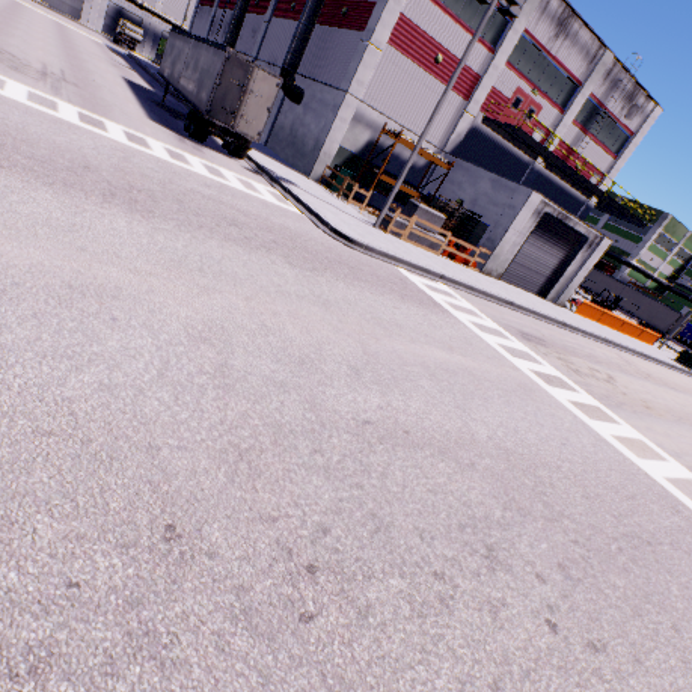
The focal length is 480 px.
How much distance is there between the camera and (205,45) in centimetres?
2310

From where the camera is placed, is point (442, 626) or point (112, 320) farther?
point (112, 320)

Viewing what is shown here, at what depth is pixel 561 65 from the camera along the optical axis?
33.1 meters

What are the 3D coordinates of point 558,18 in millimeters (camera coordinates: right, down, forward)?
(12601, -19542, 31133)

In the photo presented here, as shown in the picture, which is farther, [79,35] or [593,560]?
[79,35]

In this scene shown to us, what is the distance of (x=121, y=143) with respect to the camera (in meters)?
14.4

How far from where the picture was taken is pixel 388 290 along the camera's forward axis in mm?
14412

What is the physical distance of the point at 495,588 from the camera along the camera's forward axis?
16.0ft

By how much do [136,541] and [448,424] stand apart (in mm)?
5606

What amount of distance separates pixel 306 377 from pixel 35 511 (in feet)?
13.6

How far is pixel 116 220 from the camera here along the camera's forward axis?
864 centimetres

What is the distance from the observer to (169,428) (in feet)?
14.8

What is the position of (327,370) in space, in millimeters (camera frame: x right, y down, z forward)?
(-304, 392, 7481)

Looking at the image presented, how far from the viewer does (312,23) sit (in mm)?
29411

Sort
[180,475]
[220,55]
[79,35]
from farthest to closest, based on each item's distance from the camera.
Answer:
1. [79,35]
2. [220,55]
3. [180,475]

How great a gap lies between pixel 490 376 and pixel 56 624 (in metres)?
10.4

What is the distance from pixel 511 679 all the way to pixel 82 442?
406cm

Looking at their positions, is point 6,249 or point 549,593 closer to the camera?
point 549,593

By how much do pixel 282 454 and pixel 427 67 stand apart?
97.4 ft

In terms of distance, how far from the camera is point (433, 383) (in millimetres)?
9274

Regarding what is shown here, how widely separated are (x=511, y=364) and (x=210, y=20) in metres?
52.4

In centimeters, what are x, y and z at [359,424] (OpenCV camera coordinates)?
(16, 107, 646)

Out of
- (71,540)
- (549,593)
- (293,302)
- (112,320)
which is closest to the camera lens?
(71,540)
